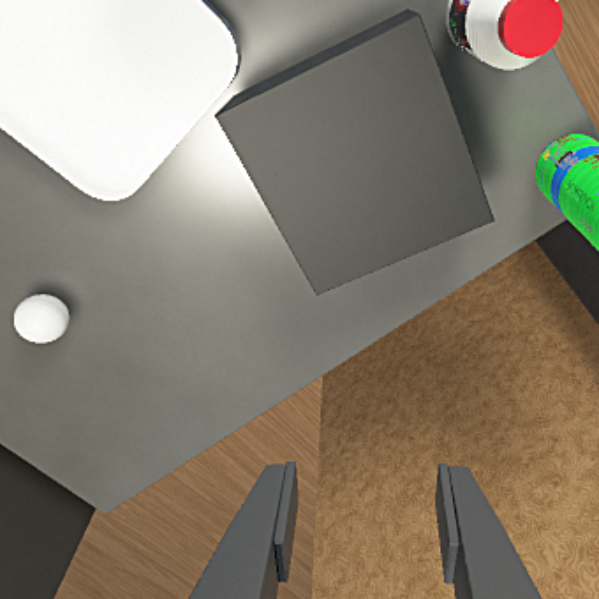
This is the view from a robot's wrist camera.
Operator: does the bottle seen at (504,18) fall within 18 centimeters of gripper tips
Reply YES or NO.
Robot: NO
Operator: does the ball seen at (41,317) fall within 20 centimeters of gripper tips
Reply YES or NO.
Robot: NO
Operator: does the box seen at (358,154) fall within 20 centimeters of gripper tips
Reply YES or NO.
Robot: NO
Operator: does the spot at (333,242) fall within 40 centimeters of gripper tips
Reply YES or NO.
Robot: YES
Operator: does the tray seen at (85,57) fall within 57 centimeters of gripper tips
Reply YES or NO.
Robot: YES
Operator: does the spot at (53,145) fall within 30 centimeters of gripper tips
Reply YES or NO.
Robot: NO
